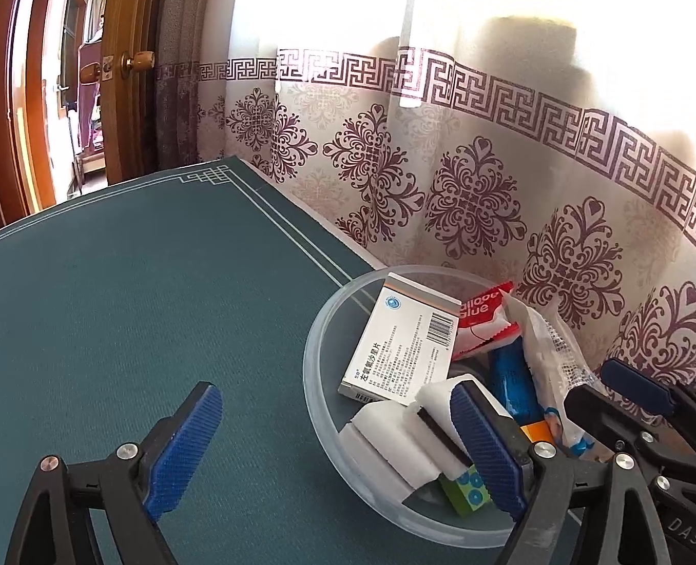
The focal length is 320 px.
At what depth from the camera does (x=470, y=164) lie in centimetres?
30.6

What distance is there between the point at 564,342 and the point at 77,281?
0.423 metres

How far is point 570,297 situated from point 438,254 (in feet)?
0.573

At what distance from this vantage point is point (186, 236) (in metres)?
0.308

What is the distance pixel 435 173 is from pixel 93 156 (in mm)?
3320

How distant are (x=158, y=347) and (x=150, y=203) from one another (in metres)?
0.249

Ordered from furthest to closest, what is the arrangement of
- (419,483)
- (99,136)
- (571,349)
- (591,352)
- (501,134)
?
(99,136) > (501,134) > (591,352) > (571,349) > (419,483)

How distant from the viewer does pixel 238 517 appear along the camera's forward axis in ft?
0.416

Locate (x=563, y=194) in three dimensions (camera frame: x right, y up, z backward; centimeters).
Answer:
(18.4, 7.7, -21.7)

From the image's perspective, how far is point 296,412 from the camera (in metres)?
0.186

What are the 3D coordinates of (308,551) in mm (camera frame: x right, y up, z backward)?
(-19, -139, -119)

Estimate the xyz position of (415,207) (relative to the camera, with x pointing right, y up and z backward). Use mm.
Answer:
(65, 72, -293)

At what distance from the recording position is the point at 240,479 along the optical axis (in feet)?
0.473

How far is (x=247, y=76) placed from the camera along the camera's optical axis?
532mm

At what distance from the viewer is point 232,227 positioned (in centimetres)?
33.5

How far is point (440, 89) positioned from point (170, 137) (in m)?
0.884

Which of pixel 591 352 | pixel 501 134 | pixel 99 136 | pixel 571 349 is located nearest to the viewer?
pixel 571 349

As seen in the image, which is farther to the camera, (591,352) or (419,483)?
(591,352)

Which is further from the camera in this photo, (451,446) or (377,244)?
(377,244)

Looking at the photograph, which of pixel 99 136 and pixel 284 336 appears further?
pixel 99 136

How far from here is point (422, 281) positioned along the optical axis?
0.894ft

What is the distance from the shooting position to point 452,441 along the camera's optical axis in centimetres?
12.7

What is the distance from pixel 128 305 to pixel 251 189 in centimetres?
24.9
